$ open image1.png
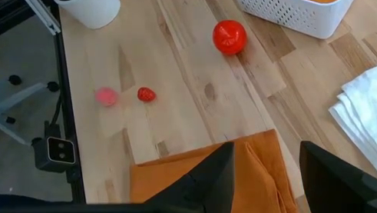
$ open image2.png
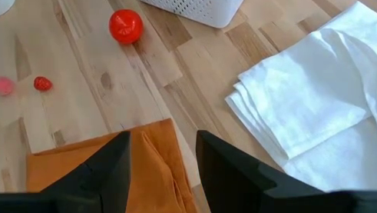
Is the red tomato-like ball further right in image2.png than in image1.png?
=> no
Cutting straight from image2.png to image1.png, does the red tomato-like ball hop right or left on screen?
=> right
